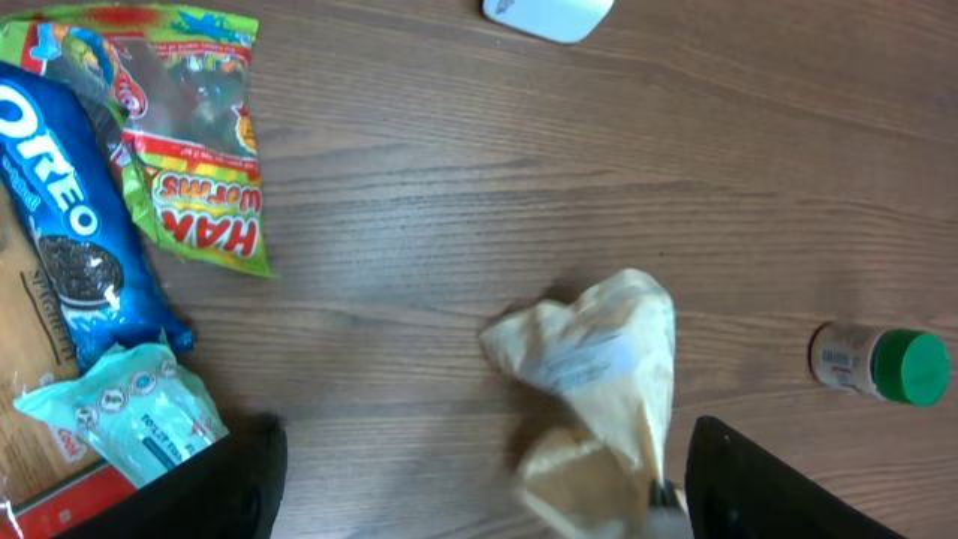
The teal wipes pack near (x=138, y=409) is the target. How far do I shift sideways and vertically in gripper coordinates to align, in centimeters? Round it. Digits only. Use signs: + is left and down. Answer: [19, 11]
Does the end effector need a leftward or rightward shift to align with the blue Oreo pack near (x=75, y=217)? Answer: left
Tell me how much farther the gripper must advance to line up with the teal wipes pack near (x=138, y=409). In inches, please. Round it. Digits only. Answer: 5
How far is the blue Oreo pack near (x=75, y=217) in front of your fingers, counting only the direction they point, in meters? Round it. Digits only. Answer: 0.18
